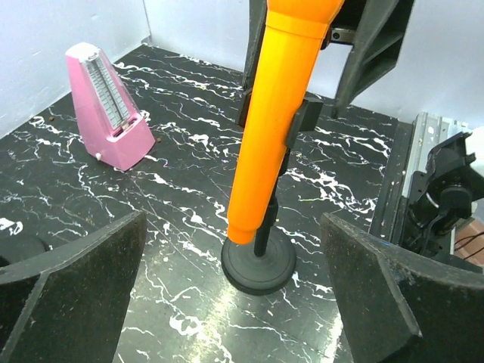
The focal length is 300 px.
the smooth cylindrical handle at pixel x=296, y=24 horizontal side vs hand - right
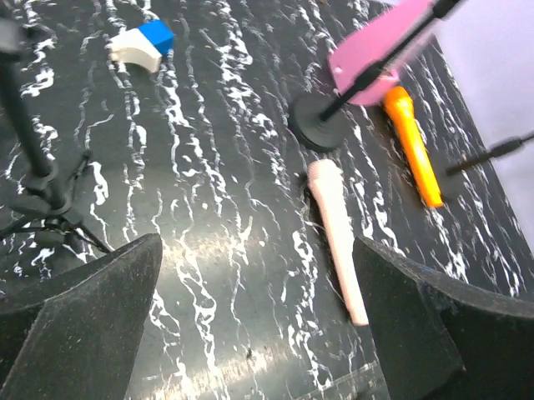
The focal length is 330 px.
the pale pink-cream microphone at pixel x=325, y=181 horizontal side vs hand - right
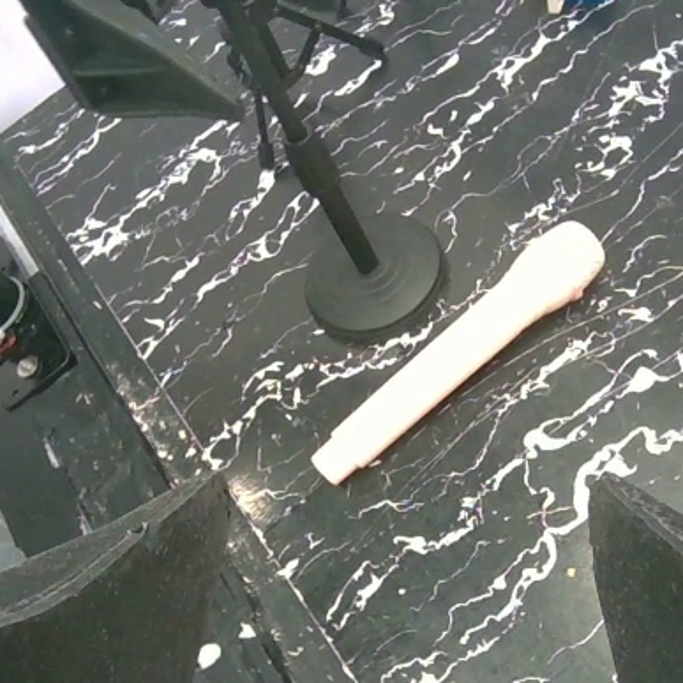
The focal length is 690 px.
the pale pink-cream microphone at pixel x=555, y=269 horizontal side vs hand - right
